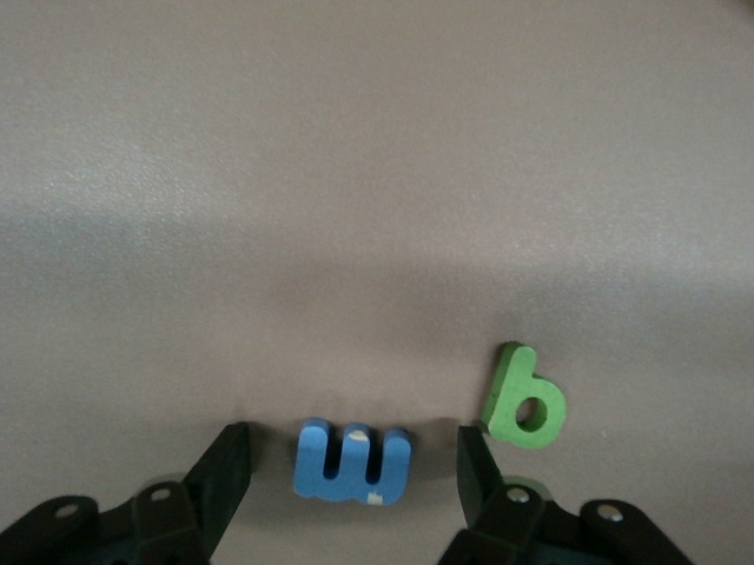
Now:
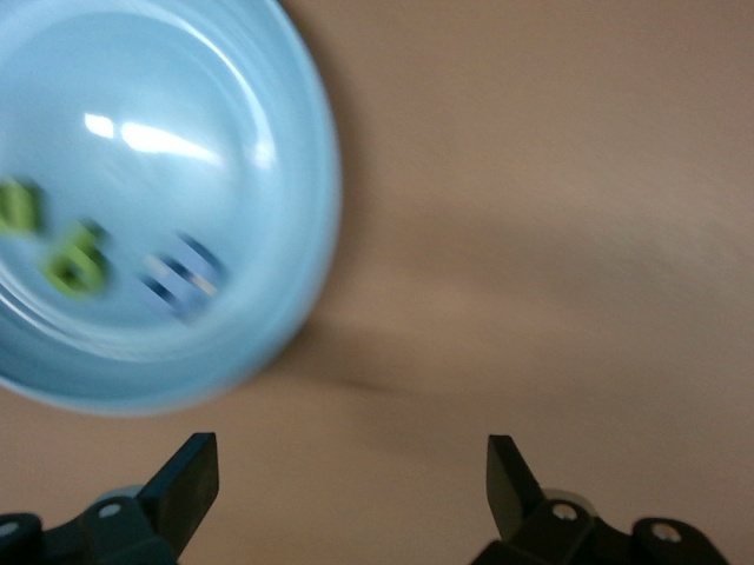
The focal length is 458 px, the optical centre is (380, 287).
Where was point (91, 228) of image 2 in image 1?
out of view
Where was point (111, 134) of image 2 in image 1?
out of view
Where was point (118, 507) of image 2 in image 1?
on the gripper
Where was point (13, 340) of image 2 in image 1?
out of view
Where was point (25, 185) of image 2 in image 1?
out of view
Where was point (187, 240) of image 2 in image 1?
out of view
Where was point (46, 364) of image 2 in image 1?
out of view
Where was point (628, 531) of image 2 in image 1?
on the gripper
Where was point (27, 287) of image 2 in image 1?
out of view
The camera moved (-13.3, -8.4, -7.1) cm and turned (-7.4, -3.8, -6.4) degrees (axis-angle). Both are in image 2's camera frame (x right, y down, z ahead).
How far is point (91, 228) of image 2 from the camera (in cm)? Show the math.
Same point in image 1: out of view, so can't triangulate
Estimated depth ≈ 20.1 cm
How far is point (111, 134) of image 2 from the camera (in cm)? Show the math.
Same point in image 1: out of view, so can't triangulate
Estimated depth ≈ 19.3 cm
